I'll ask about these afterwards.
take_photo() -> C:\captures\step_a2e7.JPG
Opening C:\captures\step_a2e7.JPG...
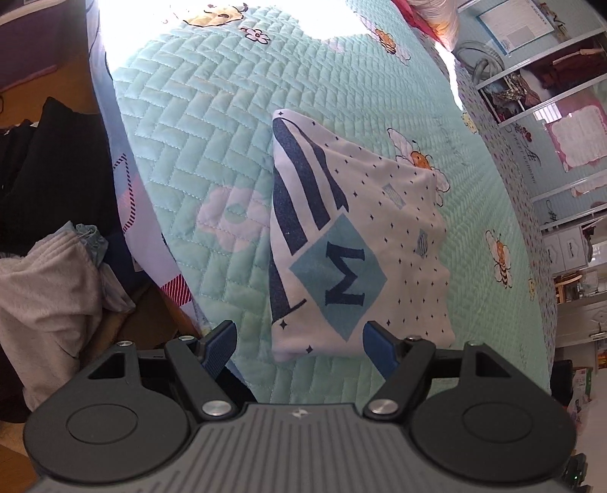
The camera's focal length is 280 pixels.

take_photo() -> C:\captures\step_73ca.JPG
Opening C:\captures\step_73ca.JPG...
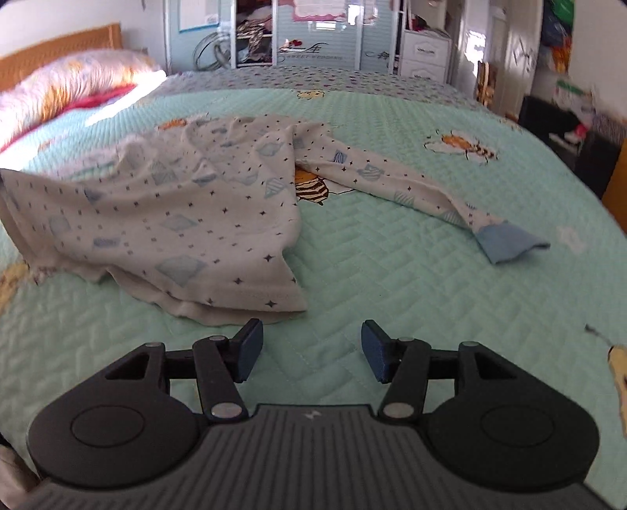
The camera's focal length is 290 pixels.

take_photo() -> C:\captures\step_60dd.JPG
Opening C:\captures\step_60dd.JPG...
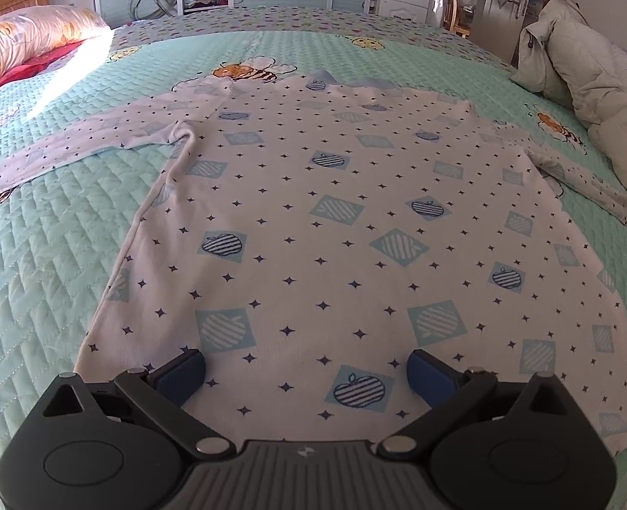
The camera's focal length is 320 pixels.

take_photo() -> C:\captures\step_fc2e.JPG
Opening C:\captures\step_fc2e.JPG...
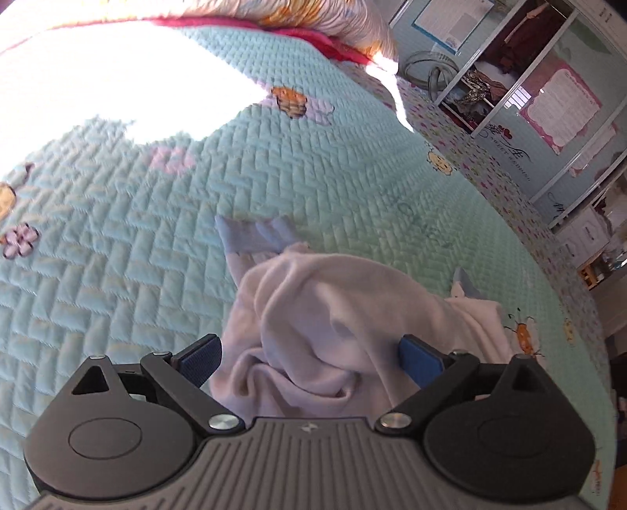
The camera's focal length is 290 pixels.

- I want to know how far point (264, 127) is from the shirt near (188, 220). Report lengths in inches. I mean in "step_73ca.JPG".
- Roughly 10.0 inches in a straight line.
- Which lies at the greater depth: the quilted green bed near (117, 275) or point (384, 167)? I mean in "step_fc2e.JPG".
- Point (384, 167) is further.
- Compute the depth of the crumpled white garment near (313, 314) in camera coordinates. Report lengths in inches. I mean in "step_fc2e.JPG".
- Close to 5.9 inches.
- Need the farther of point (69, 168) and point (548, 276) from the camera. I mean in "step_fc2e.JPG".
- Point (548, 276) is farther.
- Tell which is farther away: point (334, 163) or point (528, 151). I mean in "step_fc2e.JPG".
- point (528, 151)
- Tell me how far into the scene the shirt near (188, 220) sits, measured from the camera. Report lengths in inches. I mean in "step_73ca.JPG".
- Maybe 9.2 inches.
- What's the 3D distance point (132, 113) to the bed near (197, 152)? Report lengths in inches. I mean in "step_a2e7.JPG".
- approx 2.3 inches
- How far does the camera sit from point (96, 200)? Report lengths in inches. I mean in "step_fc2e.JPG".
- That's 7.4 inches.
